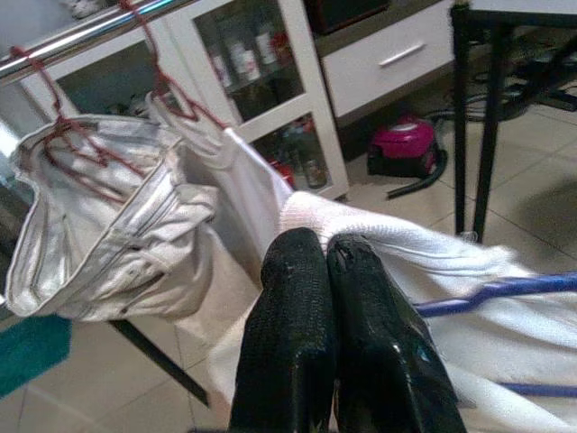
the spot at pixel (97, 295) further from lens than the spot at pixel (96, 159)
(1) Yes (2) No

2

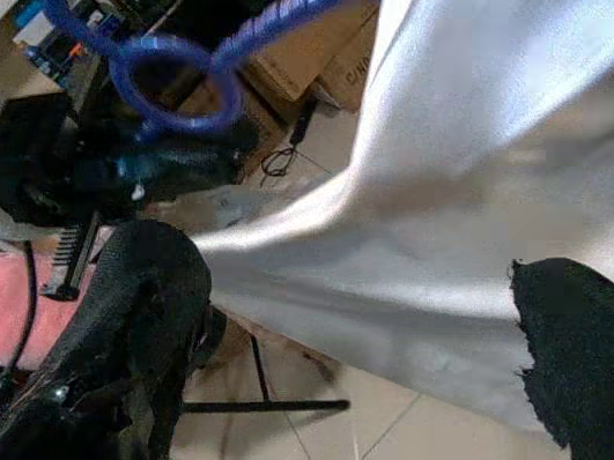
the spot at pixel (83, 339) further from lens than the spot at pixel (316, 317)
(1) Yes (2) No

2

